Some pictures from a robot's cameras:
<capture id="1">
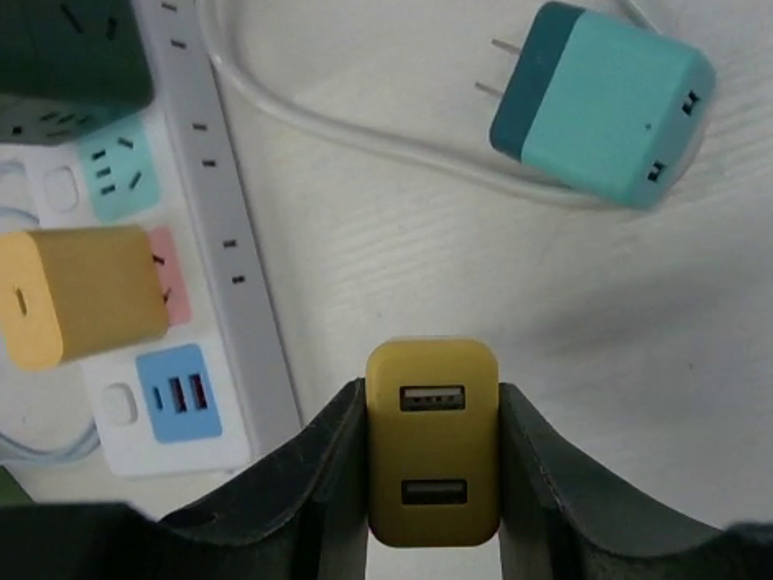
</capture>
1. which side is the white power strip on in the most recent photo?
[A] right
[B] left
B
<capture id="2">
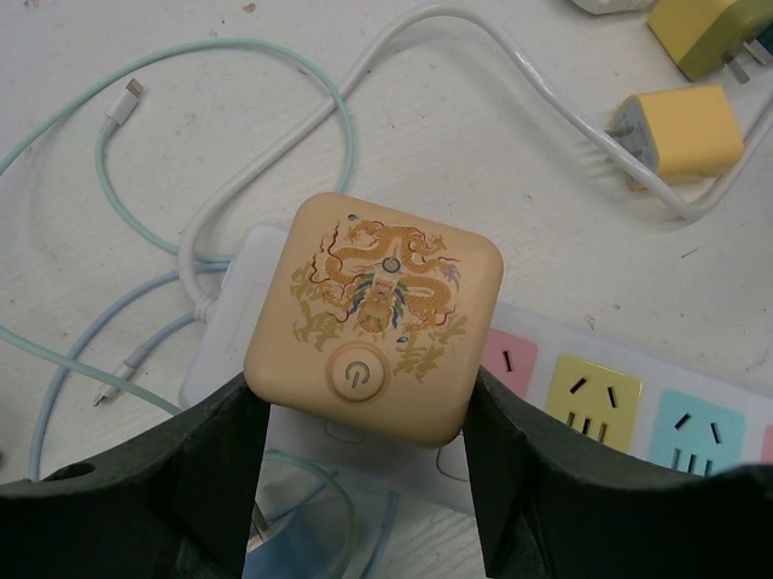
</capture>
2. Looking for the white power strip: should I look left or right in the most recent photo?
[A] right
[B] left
A
